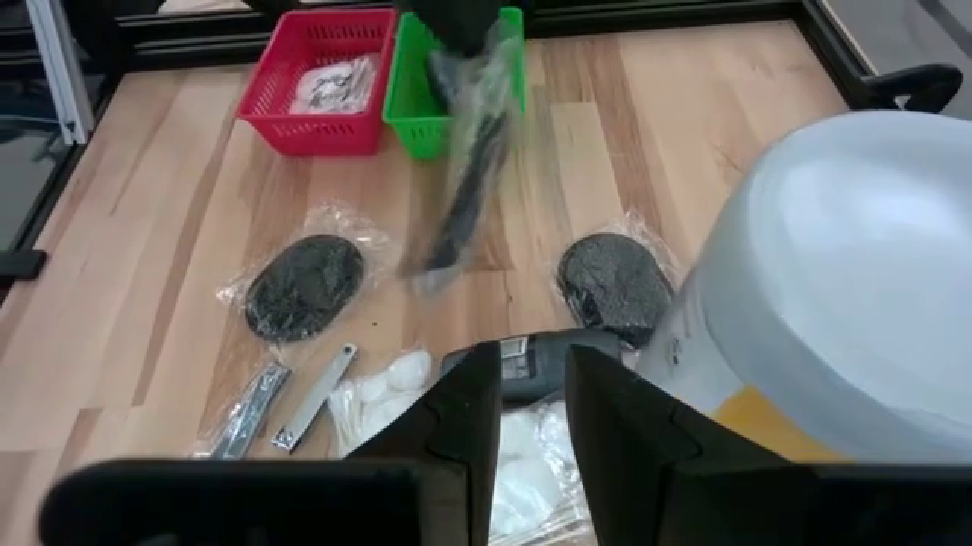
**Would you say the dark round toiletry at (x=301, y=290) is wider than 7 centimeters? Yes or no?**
yes

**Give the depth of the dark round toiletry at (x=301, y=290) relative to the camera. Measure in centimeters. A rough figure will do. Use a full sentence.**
The depth of the dark round toiletry at (x=301, y=290) is 37 centimeters.

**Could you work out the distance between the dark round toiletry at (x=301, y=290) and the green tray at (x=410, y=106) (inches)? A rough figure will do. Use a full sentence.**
The segment joining the dark round toiletry at (x=301, y=290) and the green tray at (x=410, y=106) has a length of 8 inches.

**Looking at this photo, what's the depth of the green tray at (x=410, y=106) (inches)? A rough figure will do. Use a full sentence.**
From where the picture was taken, the green tray at (x=410, y=106) is about 18 inches away.

